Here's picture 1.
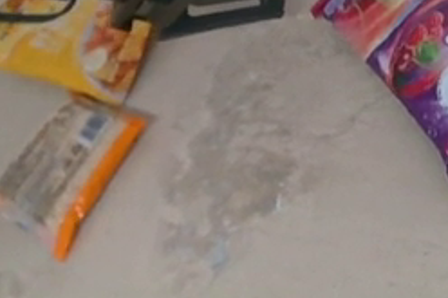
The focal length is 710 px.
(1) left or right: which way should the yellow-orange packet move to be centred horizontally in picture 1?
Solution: right
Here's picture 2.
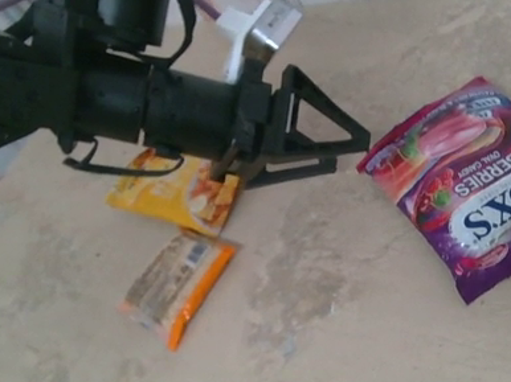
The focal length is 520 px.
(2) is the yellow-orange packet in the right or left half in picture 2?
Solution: left
